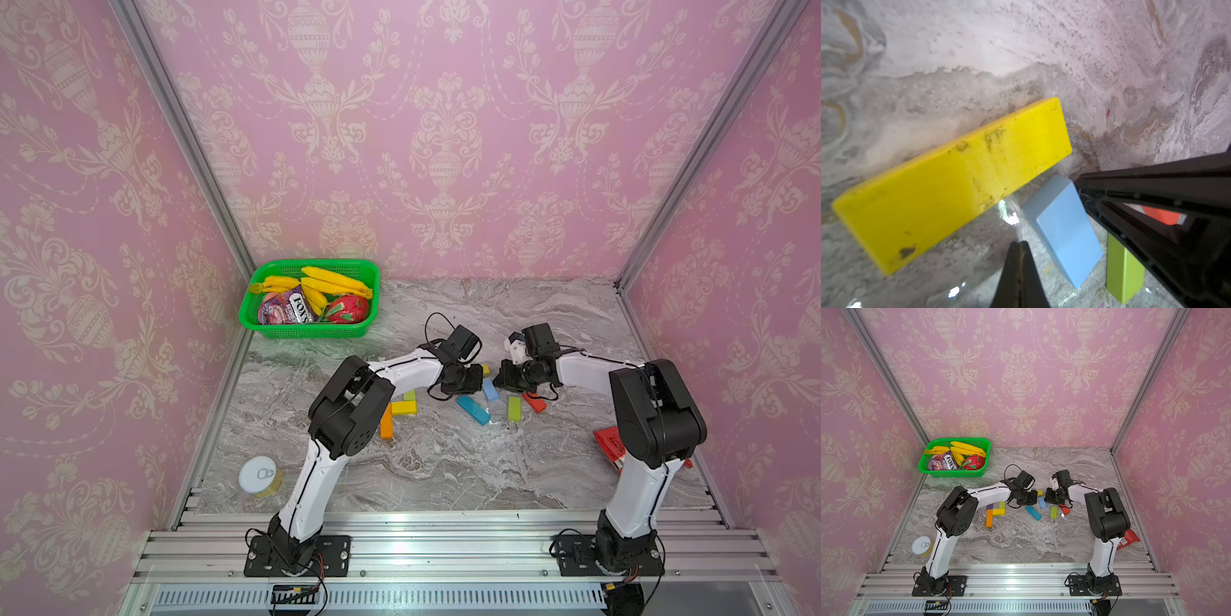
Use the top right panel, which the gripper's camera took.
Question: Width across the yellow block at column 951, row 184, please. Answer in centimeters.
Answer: 2.9 cm

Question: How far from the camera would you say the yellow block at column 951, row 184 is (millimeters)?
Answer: 63 mm

